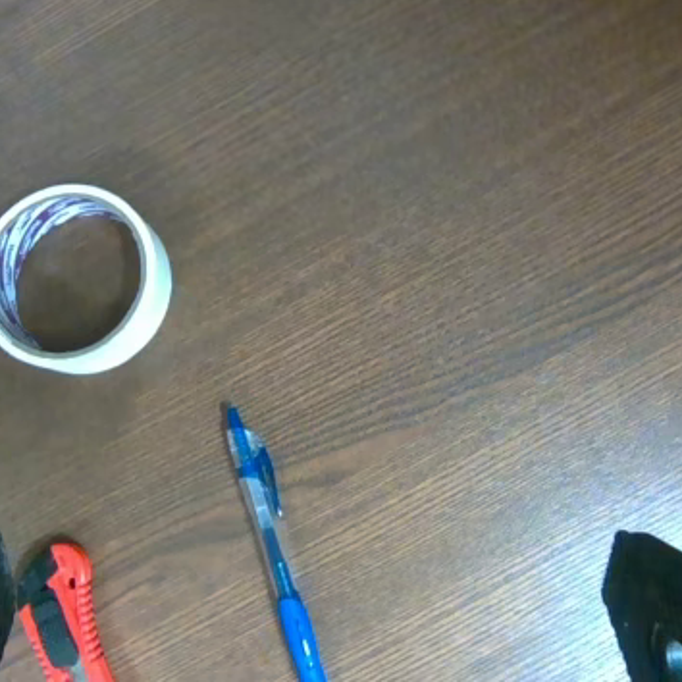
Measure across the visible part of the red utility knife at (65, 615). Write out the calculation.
Physical size ≈ 3.2 cm
Opposite edges: (23, 624), (93, 610)
Apparent size = √((93 − 23)² + (624 − 610)²) = 71 px
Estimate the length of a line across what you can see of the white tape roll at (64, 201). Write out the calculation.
Physical size ≈ 9.3 cm
Opposite edges: (4, 216), (137, 349)
Apparent size = √((137 − 4)² + (349 − 216)²) = 188 px
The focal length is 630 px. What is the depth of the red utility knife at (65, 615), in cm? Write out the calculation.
Depth = focal length × physical size ÷ apparent size = 630 × 3.2 ÷ 71 = 28.4 cm
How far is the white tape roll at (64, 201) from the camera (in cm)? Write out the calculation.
Depth = focal length × physical size ÷ apparent size = 630 × 9.3 ÷ 188 = 31.2 cm
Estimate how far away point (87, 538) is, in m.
0.298
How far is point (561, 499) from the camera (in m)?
0.283
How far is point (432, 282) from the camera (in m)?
0.306
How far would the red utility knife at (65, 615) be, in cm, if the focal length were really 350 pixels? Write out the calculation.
Depth = focal length × physical size ÷ apparent size = 350 × 3.2 ÷ 71 = 15.8 cm
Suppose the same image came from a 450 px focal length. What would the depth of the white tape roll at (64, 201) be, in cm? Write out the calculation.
Depth = focal length × physical size ÷ apparent size = 450 × 9.3 ÷ 188 = 22.3 cm
